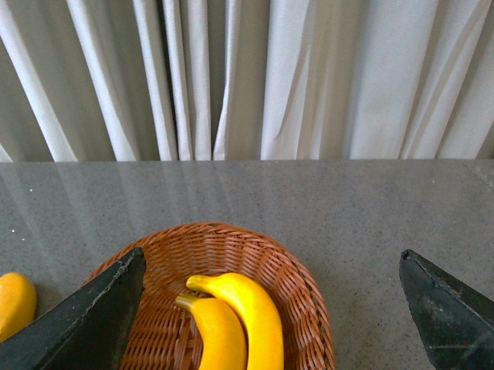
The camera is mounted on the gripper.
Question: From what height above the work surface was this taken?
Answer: about 306 millimeters

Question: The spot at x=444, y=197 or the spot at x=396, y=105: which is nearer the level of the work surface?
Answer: the spot at x=444, y=197

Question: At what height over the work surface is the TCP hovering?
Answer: about 232 millimeters

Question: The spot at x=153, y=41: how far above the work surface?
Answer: about 235 millimeters

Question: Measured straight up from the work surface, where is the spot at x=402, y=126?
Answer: about 82 millimeters

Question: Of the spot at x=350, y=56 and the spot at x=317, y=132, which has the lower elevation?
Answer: the spot at x=317, y=132

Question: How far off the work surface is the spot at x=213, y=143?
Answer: about 32 millimeters

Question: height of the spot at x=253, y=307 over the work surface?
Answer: about 51 millimeters

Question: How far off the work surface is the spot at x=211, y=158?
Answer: about 0 millimeters

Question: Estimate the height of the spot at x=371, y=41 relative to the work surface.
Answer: about 230 millimeters

